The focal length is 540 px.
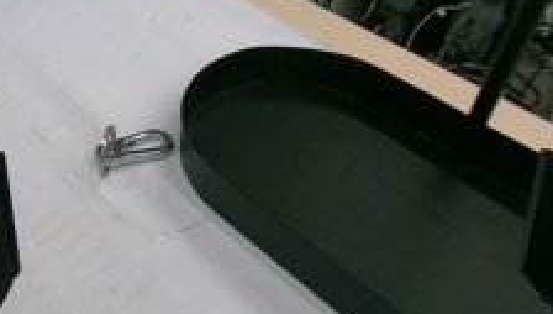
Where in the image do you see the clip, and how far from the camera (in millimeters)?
(132, 144), 322 millimeters

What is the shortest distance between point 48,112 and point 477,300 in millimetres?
271

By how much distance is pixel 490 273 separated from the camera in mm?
298

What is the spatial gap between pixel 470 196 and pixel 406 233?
0.189 feet

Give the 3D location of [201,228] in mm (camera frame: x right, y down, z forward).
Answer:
(-41, 38, 285)

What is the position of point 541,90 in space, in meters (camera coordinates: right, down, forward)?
(0.827, -0.211, 1.801)

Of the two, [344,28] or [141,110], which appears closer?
[141,110]

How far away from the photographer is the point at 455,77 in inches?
17.81

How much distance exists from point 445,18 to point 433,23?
0.144 feet

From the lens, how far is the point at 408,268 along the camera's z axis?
289 millimetres

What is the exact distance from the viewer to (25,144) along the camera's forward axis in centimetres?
30.7

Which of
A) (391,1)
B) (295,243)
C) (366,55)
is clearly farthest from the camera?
(391,1)

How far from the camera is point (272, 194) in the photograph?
0.31 m

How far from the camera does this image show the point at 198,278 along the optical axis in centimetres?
26.2

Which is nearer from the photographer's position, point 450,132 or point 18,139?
point 18,139

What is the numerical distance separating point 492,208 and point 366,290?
130 millimetres

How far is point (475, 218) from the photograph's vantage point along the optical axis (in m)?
0.33

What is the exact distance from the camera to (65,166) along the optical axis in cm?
30.0
